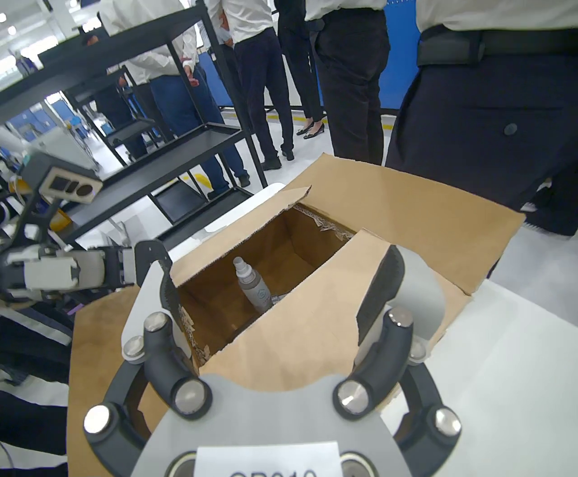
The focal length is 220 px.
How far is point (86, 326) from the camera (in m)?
0.258
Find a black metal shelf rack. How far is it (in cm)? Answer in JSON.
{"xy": [151, 172], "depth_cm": 68.5}
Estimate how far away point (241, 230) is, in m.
0.319
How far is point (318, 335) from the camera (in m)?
0.184
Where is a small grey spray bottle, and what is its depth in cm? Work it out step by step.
Location: (253, 285)
Endpoints: (242, 290), (262, 278)
Size in the image = √((262 − 242)² + (290 − 278)²) = 23 px
Physical size ≈ 3.4 cm
Depth = focal length × physical size ÷ size in the image = 220 × 3.4 ÷ 23 = 32.5 cm
